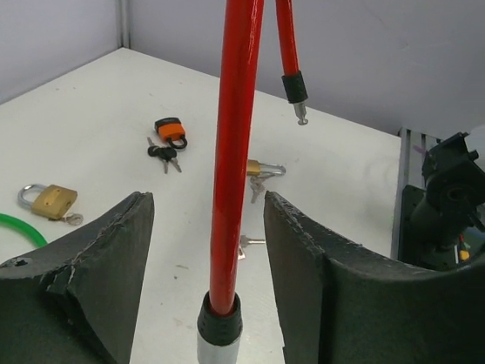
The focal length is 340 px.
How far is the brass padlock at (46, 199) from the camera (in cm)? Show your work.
Physical span: about 7.7 cm
Edges: (19, 191), (71, 207)
Apparent span = sqrt((71 - 19)^2 + (207 - 191)^2) = 54 px
Distance from the camera = focal length * physical span / apparent span = 340 * 7.7 / 54 = 48.5 cm
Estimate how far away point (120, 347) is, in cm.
9.9
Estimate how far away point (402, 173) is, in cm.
60.3
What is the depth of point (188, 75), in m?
0.808
